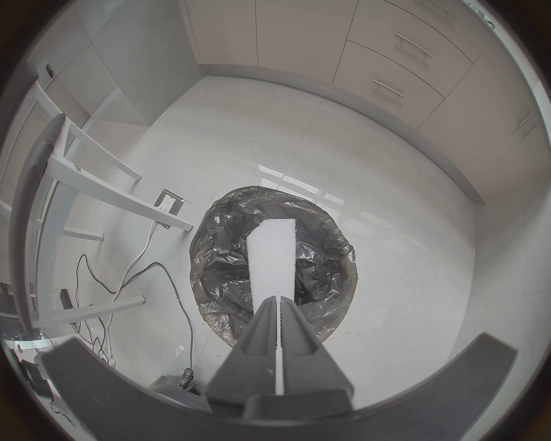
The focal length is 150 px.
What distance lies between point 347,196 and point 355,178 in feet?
0.29

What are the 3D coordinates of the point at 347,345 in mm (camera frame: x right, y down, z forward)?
(240, 413, 373)

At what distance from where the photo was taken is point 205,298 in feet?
0.59

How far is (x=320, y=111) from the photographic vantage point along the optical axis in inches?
23.27

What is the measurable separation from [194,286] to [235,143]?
0.53 metres

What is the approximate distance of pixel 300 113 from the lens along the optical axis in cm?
58.3

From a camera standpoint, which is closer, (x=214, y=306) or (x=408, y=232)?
(x=214, y=306)

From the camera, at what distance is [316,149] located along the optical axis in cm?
53.5

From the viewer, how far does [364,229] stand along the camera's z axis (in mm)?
468

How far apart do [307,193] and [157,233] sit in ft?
1.78

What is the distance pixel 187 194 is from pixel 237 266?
0.40 metres

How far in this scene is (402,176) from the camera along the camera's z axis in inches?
20.81

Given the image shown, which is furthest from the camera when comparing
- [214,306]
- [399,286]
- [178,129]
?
[178,129]

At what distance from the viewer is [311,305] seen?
208 millimetres

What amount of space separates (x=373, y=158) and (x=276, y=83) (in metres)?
0.65

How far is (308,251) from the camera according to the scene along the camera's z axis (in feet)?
0.78

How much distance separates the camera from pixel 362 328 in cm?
38.8

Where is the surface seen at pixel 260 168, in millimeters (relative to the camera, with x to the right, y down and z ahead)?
(-52, -184, 508)

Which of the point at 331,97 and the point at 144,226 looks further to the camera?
the point at 331,97

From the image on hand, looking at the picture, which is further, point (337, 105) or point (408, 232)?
point (337, 105)

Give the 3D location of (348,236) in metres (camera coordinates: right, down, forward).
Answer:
(0.243, 0.052, 0.460)

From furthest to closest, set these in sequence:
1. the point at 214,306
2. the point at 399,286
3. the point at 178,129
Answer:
the point at 178,129 → the point at 399,286 → the point at 214,306

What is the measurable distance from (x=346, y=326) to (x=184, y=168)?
80.2 cm
